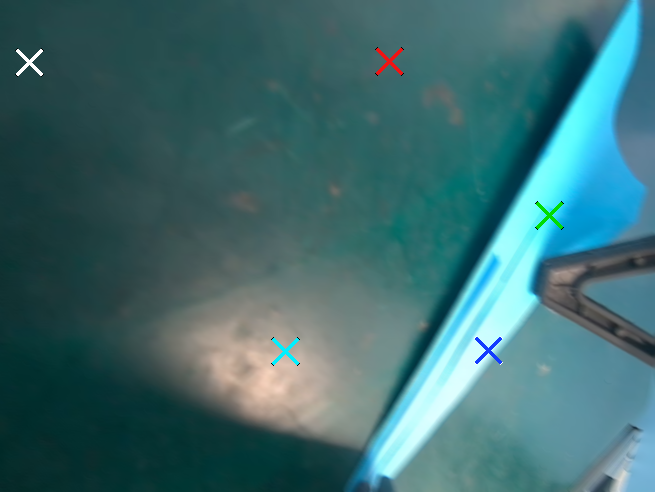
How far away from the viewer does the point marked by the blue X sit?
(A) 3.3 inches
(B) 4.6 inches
B
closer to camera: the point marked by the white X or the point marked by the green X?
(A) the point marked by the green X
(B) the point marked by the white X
B
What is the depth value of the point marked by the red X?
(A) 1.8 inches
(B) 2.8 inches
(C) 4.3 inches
B
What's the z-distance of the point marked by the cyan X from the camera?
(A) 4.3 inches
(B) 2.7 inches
B
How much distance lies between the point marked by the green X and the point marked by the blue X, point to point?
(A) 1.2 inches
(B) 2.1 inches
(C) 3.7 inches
B
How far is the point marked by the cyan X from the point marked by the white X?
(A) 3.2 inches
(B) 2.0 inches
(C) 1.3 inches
B
